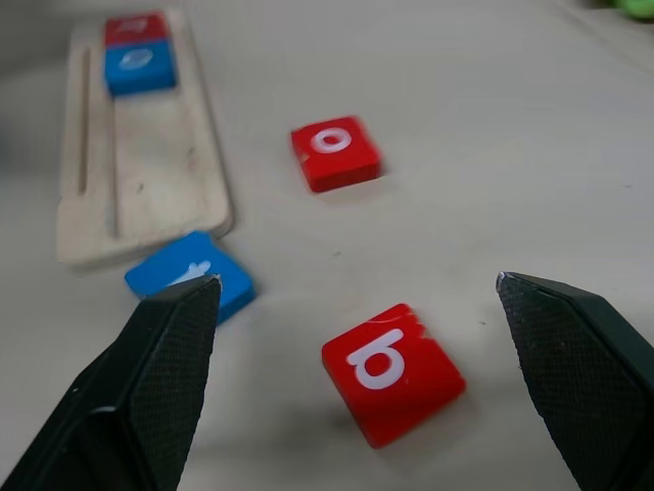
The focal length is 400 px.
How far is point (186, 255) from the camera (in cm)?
13.0
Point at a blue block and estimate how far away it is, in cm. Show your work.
Pixel: (141, 67)
Opposite edges: (104, 73), (173, 62)
Apparent span = √((173 - 104)² + (73 - 62)²) = 70 px
Actual span ≈ 3.3 cm
Distance from the camera = focal length × actual span / apparent span = 400 × 3.3 / 70 = 18.9 cm
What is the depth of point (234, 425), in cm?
10.6
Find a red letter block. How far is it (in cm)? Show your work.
Pixel: (393, 375)
Opposite edges: (365, 322), (421, 420)
Apparent span = √((421 - 365)² + (420 - 322)²) = 113 px
Actual span ≈ 3.0 cm
Distance from the camera = focal length × actual span / apparent span = 400 × 3.0 / 113 = 10.6 cm
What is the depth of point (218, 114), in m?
0.187
